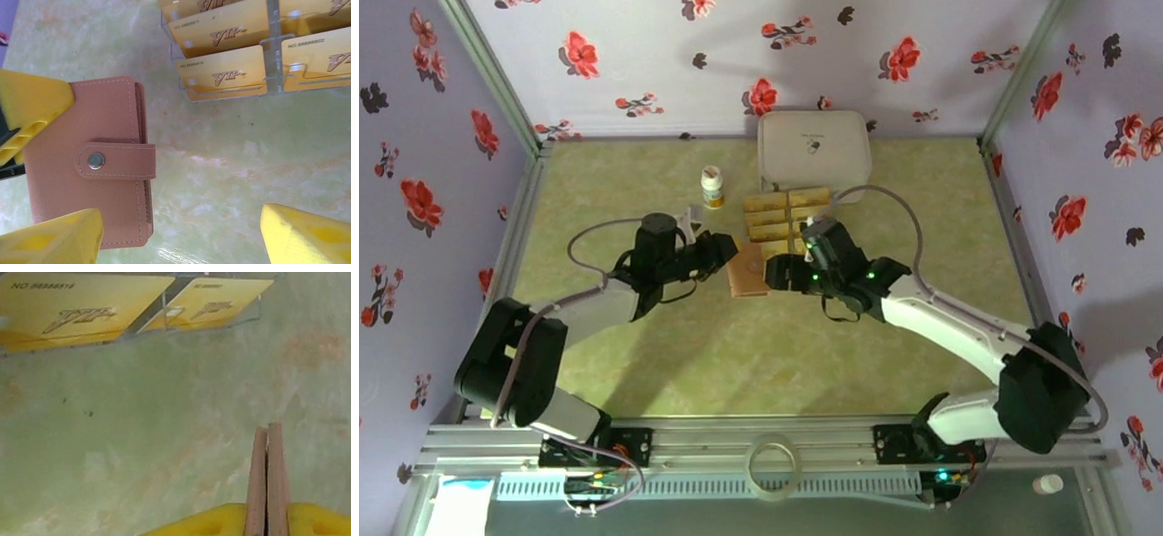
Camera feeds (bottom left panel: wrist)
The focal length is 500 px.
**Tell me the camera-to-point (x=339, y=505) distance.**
Estimated at 0.511 m.

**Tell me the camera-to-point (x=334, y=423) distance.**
Estimated at 0.507 m.

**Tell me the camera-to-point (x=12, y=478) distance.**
Estimated at 0.220 m.

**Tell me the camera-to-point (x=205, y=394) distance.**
Estimated at 0.327 m.

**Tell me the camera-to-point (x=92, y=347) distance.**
Estimated at 0.252 m.

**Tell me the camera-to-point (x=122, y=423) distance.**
Estimated at 0.268 m.

